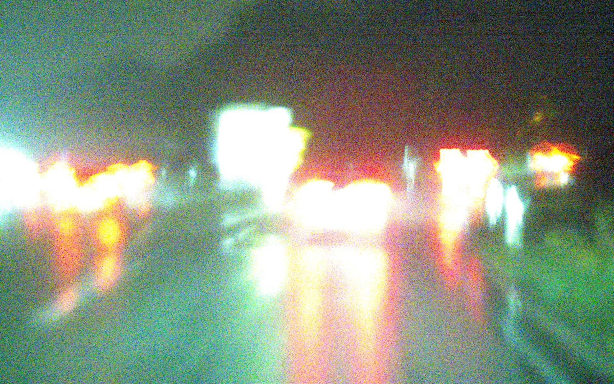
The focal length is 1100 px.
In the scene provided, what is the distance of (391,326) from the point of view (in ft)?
33.6

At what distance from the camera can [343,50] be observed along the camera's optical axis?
4187 centimetres

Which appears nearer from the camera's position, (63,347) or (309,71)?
(63,347)

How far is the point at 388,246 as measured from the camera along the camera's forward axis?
20929 millimetres

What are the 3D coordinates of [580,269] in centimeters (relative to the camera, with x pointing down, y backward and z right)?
(107, -1449, 365)

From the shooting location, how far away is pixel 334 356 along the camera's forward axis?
28.3ft

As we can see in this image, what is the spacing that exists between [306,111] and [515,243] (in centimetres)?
2334

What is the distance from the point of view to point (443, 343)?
9.29 m

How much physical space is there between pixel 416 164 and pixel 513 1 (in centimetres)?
2342

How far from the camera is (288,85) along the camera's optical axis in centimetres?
4202

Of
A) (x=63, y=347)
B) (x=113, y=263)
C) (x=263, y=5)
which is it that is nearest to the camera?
(x=63, y=347)

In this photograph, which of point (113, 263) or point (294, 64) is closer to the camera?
point (113, 263)

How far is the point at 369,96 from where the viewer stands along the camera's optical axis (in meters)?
42.0

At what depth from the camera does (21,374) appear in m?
7.68

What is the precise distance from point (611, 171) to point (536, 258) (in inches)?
453

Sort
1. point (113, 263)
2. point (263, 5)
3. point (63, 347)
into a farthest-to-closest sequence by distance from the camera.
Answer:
point (263, 5) > point (113, 263) > point (63, 347)

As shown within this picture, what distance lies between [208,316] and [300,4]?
105 ft

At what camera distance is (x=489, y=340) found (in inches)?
374

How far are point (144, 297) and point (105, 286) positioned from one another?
1.09 meters

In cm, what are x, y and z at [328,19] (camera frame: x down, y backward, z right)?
(-642, -4186, 91)

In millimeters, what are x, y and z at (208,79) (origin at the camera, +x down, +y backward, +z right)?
(-4094, -41757, -3683)

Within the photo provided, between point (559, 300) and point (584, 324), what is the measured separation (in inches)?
60.2
